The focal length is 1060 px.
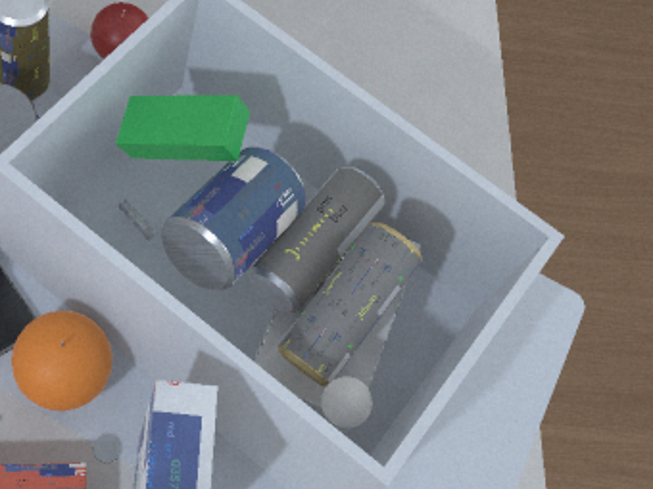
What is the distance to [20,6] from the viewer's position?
89.3 cm

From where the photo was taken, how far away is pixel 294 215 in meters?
0.88

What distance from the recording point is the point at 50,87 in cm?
101.9

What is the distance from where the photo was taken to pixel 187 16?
36.40 inches

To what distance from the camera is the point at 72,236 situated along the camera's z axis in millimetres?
793

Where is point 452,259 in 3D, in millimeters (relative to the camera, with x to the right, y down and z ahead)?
(113, 13, 985)

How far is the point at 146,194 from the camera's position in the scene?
993mm

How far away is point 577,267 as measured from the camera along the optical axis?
6.501 feet

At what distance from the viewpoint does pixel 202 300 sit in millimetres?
963

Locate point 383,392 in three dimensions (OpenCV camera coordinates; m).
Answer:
(0.049, 0.132, 0.967)
